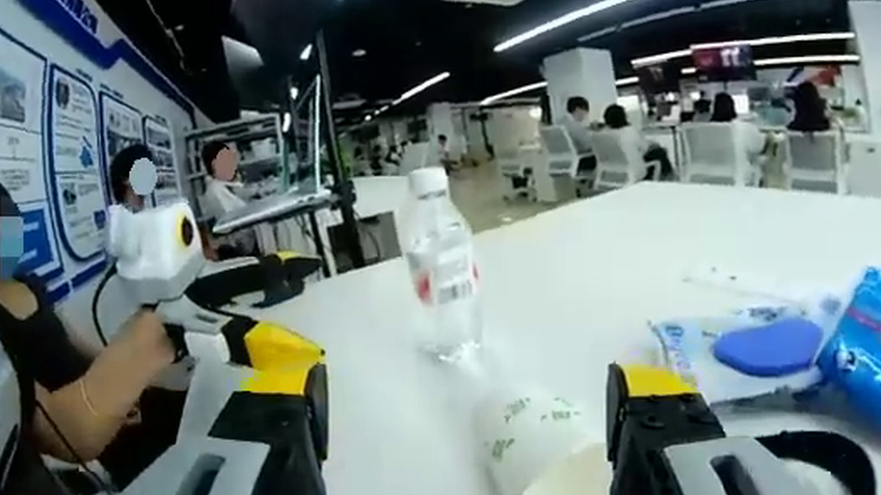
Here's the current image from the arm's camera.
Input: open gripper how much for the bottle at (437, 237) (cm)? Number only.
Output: 5.4
